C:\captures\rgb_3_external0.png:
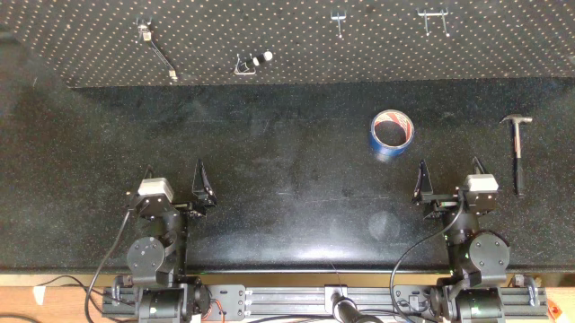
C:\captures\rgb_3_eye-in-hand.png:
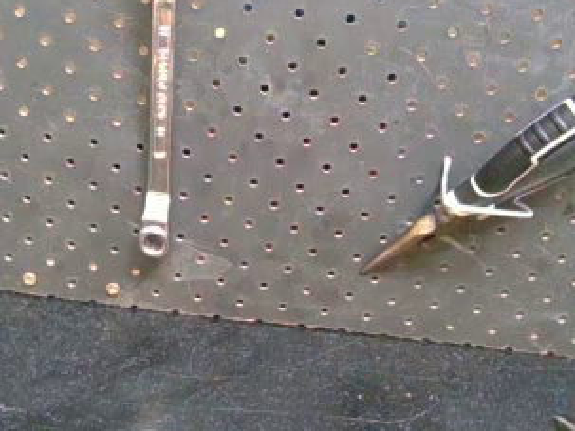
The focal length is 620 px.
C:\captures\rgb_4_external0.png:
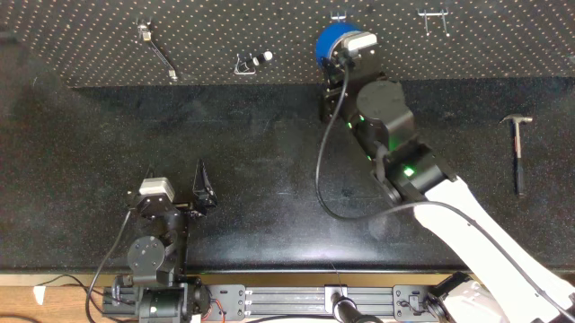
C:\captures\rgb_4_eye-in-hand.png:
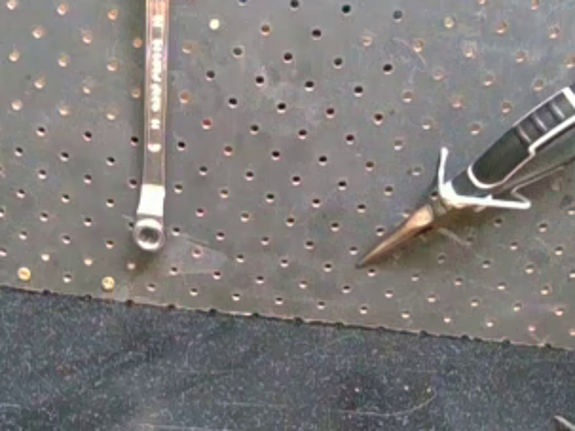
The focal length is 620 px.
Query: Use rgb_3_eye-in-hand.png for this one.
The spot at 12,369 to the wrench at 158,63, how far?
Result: 18.1 cm
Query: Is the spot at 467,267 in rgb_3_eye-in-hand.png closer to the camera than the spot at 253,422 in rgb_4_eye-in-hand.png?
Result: No
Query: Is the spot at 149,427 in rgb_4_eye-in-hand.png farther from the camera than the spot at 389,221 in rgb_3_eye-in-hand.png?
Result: No
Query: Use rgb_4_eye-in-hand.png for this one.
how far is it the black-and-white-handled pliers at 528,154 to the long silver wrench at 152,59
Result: 18.6 cm
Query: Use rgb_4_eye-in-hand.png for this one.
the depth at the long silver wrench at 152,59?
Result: 30.9 cm
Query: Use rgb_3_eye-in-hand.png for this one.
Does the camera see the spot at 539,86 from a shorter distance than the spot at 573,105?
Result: No
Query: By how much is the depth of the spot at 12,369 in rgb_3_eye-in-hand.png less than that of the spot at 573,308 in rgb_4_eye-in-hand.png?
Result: 6.7 cm
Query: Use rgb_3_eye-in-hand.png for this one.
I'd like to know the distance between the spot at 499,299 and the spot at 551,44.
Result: 14.7 cm
